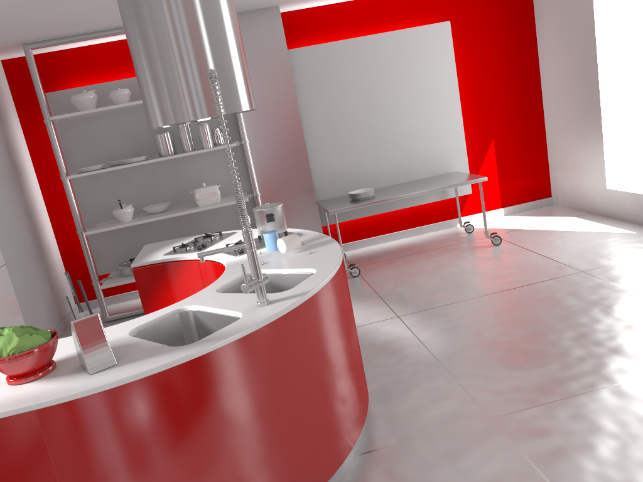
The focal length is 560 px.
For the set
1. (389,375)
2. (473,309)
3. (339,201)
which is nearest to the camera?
(389,375)

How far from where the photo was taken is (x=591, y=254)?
466 cm

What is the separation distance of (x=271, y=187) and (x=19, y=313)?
2510 millimetres

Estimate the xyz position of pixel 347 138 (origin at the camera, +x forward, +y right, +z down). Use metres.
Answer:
(5.73, 0.27, -1.06)

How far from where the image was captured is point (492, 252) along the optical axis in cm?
521

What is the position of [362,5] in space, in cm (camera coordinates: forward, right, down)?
(578, 43, -245)

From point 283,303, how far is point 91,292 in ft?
14.4

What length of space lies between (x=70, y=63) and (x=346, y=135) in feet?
9.17

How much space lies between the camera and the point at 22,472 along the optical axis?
1.73 meters

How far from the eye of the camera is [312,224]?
5.77 m

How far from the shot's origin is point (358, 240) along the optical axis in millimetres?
6271

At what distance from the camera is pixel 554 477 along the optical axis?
222 centimetres

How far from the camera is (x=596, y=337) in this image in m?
3.26

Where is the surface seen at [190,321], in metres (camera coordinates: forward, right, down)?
(2.39, -0.56, 0.34)

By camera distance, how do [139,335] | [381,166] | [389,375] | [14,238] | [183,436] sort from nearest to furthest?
1. [183,436]
2. [139,335]
3. [389,375]
4. [14,238]
5. [381,166]

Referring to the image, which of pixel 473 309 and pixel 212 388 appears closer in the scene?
pixel 212 388

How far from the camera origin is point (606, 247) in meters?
4.75

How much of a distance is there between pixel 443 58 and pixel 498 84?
2.85 ft

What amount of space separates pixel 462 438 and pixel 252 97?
217 cm

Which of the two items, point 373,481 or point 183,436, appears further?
point 373,481

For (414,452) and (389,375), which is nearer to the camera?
(414,452)

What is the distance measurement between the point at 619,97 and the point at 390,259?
2696 mm

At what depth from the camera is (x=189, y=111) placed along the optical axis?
3023 millimetres
